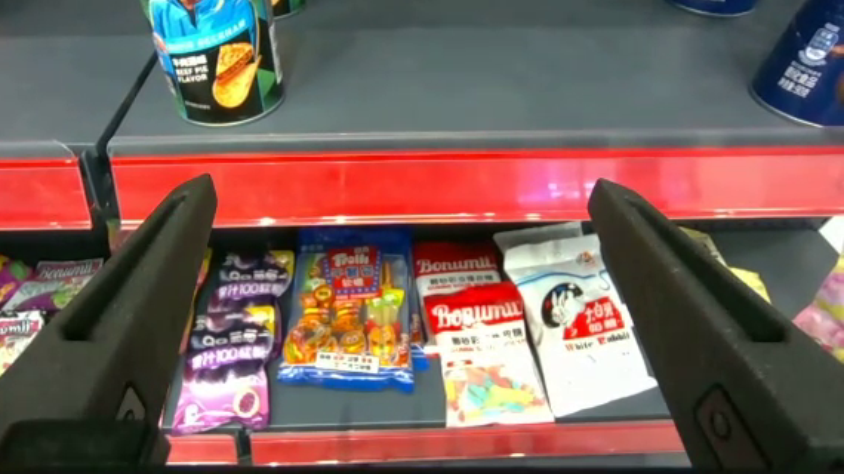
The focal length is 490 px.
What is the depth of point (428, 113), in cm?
28.1
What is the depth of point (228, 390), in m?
0.578
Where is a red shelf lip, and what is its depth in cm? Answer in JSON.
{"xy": [749, 182], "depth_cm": 26.6}
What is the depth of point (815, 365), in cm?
7.3
